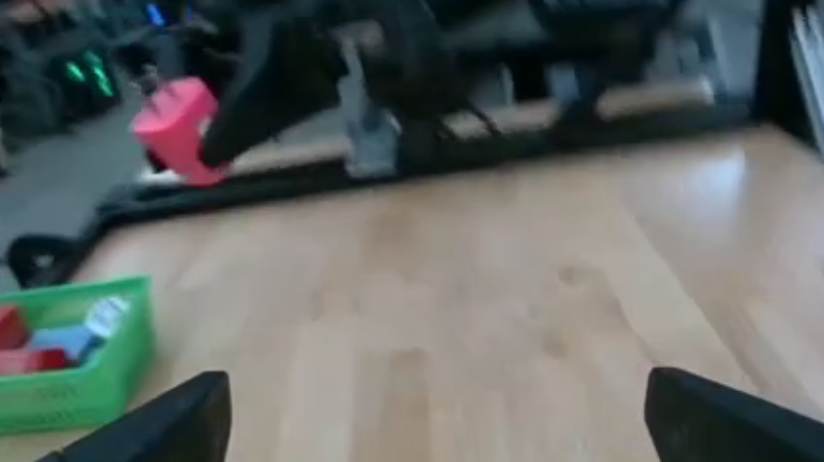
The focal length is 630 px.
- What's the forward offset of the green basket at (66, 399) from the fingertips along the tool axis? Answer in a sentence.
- Projected onto the approach axis, the distance from the fingertips to the green basket at (66, 399) comes to 26.3 cm.
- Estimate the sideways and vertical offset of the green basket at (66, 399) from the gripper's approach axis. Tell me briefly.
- Go 21.7 cm to the left and 15.8 cm down.
